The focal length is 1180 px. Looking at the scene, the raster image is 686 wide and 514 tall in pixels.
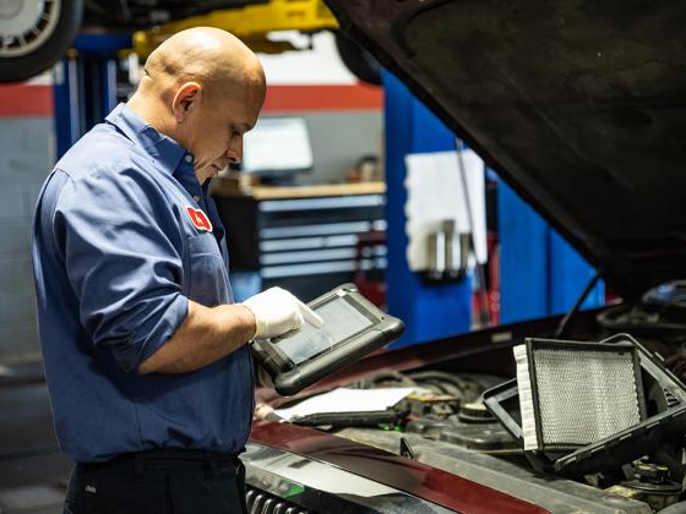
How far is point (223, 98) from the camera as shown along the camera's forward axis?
165 cm

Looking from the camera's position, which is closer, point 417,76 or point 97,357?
point 97,357

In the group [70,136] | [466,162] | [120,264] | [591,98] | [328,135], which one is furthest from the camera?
[328,135]

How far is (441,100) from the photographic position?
8.53 ft

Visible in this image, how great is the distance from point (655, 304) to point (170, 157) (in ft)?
5.08

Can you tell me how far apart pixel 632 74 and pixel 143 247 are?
111cm

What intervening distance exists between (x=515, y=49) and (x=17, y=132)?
510cm

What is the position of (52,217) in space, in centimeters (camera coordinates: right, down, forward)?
(-40, -5, 161)

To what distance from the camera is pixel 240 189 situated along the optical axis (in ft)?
25.8

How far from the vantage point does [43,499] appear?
13.4 feet

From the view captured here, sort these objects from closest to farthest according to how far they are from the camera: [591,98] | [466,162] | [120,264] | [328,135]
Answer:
[120,264] → [591,98] → [466,162] → [328,135]

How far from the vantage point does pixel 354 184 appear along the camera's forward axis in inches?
341

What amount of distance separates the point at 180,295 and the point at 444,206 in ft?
10.3

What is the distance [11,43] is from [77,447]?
3.01 m

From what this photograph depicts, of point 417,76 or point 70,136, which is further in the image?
point 70,136

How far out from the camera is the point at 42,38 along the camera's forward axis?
4.38m

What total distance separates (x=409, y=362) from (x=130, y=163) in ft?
4.22

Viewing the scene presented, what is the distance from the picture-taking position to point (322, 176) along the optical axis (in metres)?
9.19

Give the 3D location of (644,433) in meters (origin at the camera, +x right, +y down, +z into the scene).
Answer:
(0.49, 0.29, 1.92)

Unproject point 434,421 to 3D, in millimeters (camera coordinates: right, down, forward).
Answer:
(177, 319, 2284)

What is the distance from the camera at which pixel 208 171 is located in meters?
1.78

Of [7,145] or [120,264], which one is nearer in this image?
[120,264]

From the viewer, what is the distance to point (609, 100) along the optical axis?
7.77ft
